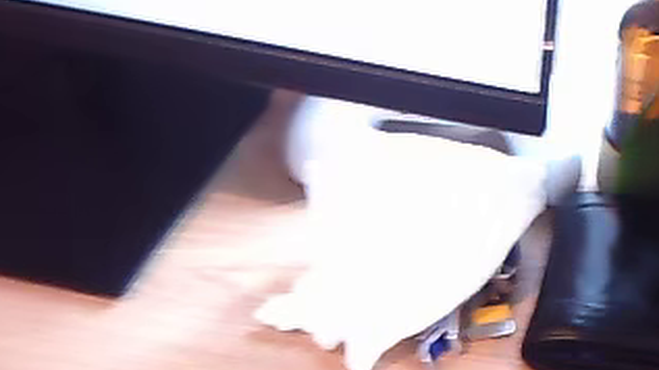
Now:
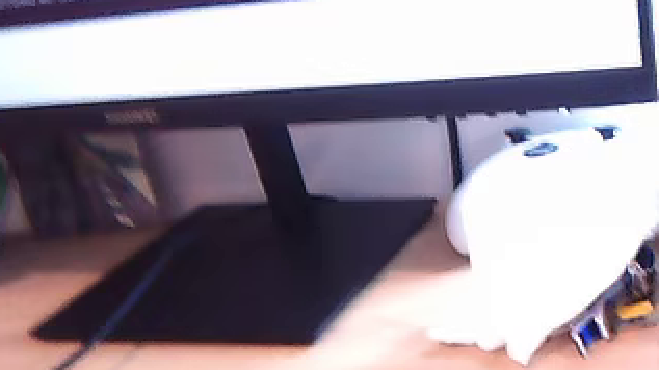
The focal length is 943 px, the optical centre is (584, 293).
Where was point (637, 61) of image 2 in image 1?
[532, 86]
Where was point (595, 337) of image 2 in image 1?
[445, 348]
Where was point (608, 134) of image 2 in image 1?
hidden
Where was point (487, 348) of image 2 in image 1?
[323, 345]
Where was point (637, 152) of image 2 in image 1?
hidden
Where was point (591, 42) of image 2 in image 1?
[484, 56]
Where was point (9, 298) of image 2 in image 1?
out of view
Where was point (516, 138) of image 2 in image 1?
hidden
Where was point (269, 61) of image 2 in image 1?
out of view
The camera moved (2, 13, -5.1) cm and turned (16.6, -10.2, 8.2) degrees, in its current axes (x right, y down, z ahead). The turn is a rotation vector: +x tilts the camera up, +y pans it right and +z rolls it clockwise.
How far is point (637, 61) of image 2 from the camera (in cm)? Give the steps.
Same point in image 1: (532, 86)
Lens distortion: small
Without the rotation = (532, 86) rotated by (-16.6, 10.2, -8.2) degrees = (691, 359)
Disparity in y = 359 - 61 = 298 px
Pixels from centre = 359 - 293 = 66 px
Depth = (focal length * move down - pixels from centre * move ahead) / disparity = (943 * 13 - 66 * (-5.1)) / 298 = (12259 - (-336.6)) / 298 = 12595.6 / 298 = 42.3 cm
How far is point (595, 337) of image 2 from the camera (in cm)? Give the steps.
Same point in image 1: (445, 348)
Lens distortion: small
Without the rotation = (445, 348) rotated by (-16.6, 10.2, -8.2) degrees = (641, 641)
Disparity in y = 641 - 337 = 304 px
Pixels from centre = 641 - 293 = 348 px
Depth = (focal length * move down - pixels from centre * move ahead) / disparity = (943 * 13 - 348 * (-5.1)) / 304 = (12259 - (-1774.8)) / 304 = 14033.8 / 304 = 46.2 cm
